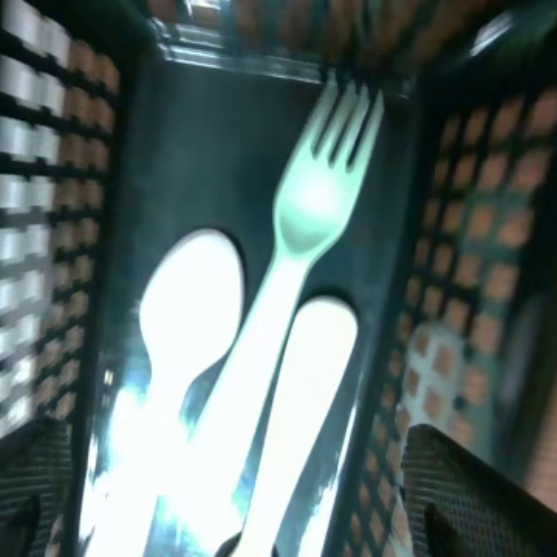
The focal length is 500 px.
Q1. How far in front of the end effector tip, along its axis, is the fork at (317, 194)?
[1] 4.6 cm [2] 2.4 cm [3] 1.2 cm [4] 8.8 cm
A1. [4] 8.8 cm

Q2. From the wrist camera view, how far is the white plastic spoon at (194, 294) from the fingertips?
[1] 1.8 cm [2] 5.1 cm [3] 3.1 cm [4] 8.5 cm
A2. [4] 8.5 cm

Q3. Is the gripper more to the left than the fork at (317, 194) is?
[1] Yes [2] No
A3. [1] Yes

